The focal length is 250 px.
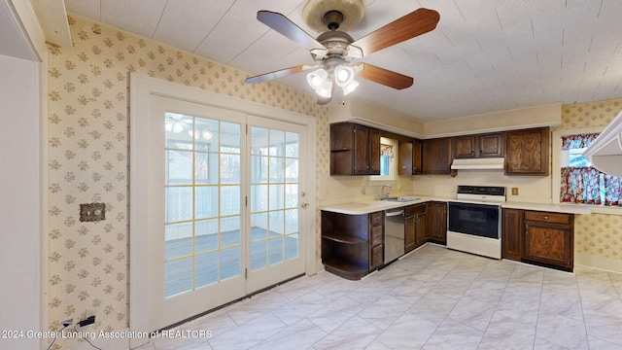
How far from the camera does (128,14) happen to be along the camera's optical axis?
5.58 ft

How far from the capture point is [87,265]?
1.79 metres

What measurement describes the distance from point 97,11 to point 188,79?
704 mm

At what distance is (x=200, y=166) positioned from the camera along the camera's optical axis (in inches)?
93.4

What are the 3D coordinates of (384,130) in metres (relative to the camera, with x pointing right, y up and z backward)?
(1.21, 0.73, -4.14)

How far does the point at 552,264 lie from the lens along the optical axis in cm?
347

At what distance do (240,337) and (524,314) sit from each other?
104 inches

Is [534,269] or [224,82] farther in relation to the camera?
[534,269]

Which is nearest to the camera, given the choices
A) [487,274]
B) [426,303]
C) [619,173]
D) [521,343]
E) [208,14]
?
[619,173]

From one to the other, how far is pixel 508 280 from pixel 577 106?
2.78 metres

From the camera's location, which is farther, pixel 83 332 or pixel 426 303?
pixel 426 303

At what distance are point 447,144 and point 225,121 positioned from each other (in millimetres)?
4128

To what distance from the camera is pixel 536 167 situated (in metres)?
3.86

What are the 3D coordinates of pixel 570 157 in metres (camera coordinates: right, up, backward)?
(3.92, 0.26, -3.78)

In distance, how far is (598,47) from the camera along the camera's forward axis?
80.9 inches

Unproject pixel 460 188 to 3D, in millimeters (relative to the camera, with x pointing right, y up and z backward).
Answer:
(2777, -244, -4668)

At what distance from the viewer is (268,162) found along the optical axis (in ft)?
9.62

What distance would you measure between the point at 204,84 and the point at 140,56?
51 centimetres

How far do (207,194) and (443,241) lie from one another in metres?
4.11

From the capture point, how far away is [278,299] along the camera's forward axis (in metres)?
2.69

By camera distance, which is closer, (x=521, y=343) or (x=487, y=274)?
(x=521, y=343)

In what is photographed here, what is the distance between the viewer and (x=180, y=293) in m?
2.26

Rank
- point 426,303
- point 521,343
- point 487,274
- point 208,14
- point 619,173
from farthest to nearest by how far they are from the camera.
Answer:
point 487,274 > point 426,303 > point 521,343 > point 208,14 > point 619,173
